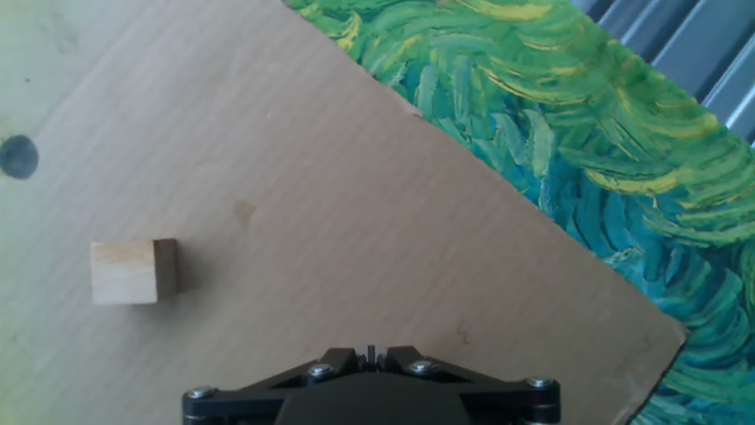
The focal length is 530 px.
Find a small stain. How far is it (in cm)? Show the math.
Location: (19, 155)
Edges: (19, 135), (19, 178)
Size in pixels = 178 - 135 = 43 px
True size ≈ 2.3 cm
Distance = focal length * true size / size in pixels = 530 * 2.3 / 43 = 28.3 cm
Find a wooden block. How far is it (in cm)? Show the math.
Location: (135, 265)
Edges: (133, 242), (133, 303)
Size in pixels = 303 - 242 = 61 px
True size ≈ 2.9 cm
Distance = focal length * true size / size in pixels = 530 * 2.9 / 61 = 25.2 cm
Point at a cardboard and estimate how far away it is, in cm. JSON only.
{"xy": [227, 142], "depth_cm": 29.1}
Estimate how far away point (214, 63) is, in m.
0.292
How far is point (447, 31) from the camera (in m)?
0.306
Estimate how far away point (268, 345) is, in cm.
28.9
